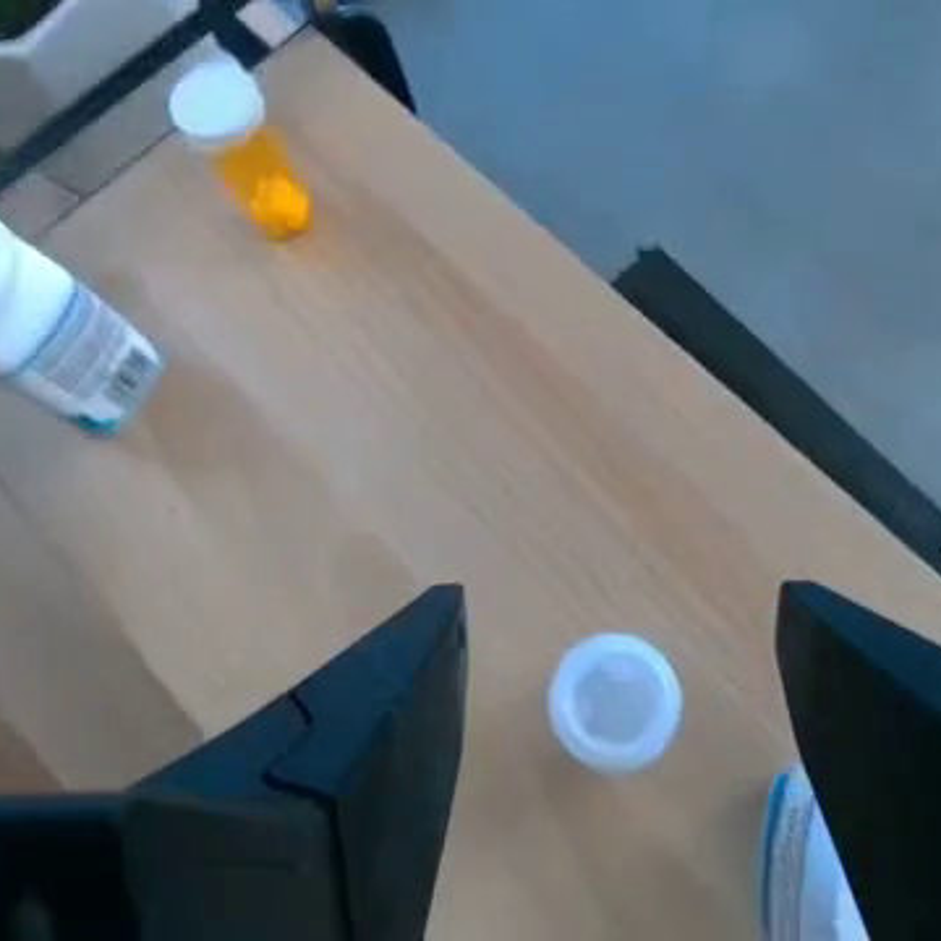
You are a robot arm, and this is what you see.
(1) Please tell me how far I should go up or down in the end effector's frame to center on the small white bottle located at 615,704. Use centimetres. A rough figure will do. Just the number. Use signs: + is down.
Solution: 6
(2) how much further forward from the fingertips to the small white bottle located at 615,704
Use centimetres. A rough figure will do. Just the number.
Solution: 7
